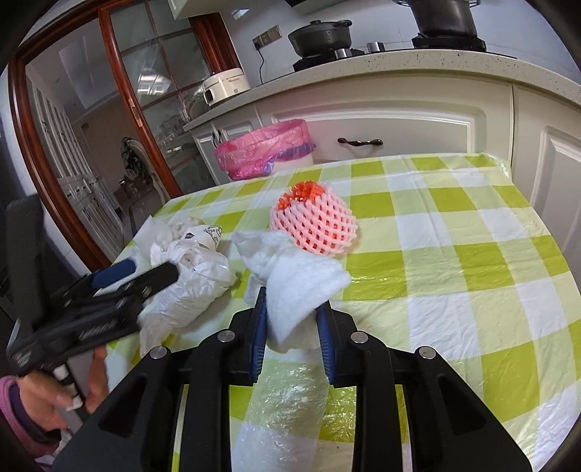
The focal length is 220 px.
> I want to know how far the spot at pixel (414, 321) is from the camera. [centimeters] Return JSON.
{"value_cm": 14.5}
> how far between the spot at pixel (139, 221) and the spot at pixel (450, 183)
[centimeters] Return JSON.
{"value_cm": 348.2}
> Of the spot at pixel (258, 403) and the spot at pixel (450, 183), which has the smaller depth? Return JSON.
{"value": "spot at pixel (258, 403)"}
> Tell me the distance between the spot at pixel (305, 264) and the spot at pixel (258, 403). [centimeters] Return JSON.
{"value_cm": 11.7}
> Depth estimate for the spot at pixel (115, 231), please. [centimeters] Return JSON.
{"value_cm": 213.5}
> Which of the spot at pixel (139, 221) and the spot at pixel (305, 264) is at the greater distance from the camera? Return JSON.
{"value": "spot at pixel (139, 221)"}
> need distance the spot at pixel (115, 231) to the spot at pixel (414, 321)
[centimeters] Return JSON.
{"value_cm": 303.0}
